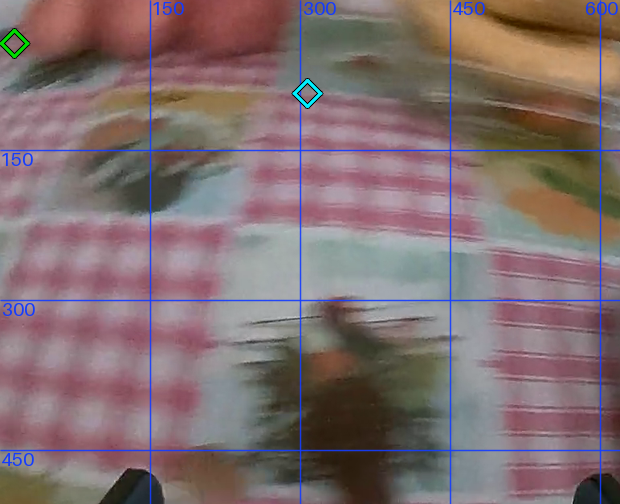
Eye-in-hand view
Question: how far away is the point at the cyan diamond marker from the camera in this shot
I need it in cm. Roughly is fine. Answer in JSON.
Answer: {"estimate_cm": 31}

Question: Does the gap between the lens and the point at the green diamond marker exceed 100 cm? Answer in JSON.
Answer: {"estimate": false}

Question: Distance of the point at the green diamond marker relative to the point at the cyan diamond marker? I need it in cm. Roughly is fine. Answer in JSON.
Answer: {"estimate_cm": 31}

